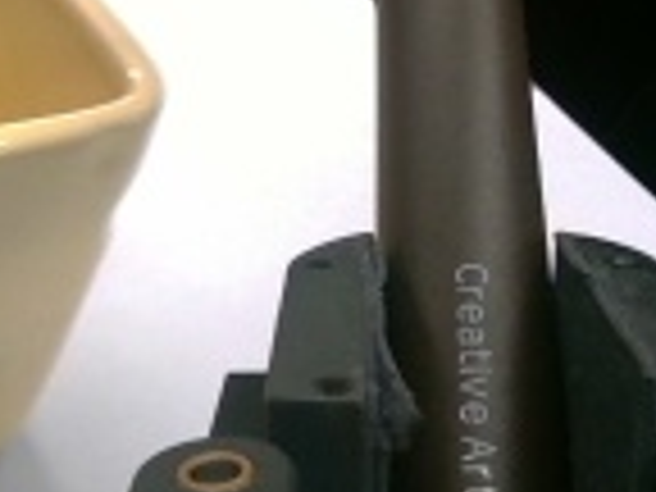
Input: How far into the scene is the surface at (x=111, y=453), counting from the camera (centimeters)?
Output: 26.0cm.
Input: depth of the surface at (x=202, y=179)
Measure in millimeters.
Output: 359mm.
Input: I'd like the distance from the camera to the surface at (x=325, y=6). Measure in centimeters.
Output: 49.8cm.
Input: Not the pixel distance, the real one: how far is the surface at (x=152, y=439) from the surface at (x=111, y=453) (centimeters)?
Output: 1.3cm.
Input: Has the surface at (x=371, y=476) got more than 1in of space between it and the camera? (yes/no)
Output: Yes.
